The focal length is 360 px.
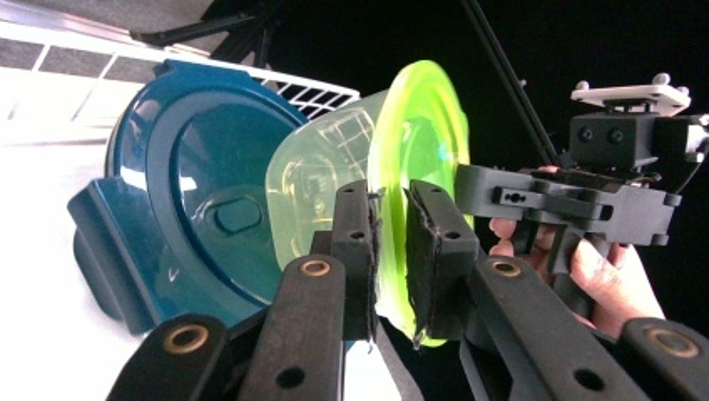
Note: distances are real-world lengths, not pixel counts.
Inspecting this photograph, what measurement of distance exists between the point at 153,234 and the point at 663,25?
1.172 metres

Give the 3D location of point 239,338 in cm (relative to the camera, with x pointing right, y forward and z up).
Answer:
(-2.0, 6.4, -2.4)

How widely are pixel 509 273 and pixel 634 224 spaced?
0.161 meters

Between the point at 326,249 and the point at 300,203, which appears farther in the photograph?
the point at 300,203

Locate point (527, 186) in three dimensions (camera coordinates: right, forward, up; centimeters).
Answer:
(8.6, 18.1, 0.7)

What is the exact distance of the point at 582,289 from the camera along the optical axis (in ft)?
0.701

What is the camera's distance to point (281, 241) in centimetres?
15.5

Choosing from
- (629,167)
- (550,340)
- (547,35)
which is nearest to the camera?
(550,340)

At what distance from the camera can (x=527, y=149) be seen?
1052mm

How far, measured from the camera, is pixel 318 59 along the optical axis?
1.346 meters

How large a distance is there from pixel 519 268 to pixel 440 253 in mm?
15

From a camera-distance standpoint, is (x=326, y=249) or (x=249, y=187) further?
(x=249, y=187)

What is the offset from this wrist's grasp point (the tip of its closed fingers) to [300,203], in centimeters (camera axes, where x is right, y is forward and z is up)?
(-3.3, 4.6, 0.7)

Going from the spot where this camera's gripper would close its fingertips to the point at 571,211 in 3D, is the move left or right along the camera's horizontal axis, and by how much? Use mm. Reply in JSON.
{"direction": "right", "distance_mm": 94}

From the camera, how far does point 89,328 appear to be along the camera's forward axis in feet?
0.495

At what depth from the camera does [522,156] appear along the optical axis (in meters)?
1.061

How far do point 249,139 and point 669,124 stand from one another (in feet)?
0.710

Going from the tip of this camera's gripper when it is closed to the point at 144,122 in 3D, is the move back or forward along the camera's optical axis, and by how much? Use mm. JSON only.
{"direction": "forward", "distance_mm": 20}

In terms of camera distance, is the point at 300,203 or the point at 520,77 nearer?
the point at 300,203

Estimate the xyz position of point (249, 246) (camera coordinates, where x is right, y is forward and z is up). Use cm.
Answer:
(-4.2, 14.6, -1.8)

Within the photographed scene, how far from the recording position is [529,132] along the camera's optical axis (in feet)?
3.419

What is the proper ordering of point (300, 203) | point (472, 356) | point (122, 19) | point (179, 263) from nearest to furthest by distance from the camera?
1. point (472, 356)
2. point (179, 263)
3. point (300, 203)
4. point (122, 19)

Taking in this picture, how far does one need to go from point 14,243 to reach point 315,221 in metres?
0.120

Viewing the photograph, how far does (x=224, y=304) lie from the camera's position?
0.130 m

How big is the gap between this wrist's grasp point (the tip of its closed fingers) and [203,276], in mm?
68

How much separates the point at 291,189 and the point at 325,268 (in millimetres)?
93

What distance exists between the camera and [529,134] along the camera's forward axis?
1.043m
